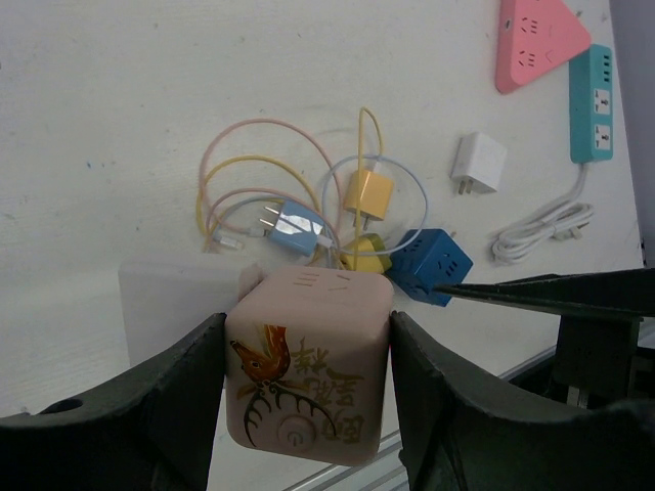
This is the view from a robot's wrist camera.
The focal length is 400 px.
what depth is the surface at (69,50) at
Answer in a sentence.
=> The distance between the lens and the surface at (69,50) is 318 millimetres.
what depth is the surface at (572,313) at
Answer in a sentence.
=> The distance between the lens and the surface at (572,313) is 187 millimetres.
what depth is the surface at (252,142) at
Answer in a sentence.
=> The distance between the lens and the surface at (252,142) is 382 millimetres.
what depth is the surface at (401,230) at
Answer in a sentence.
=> The distance between the lens and the surface at (401,230) is 455 millimetres.
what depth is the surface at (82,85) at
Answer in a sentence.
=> The distance between the lens and the surface at (82,85) is 322 millimetres.
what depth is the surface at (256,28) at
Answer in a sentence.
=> The distance between the lens and the surface at (256,28) is 380 millimetres.
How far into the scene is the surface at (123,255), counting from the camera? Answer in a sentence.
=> The surface at (123,255) is at a depth of 338 millimetres.
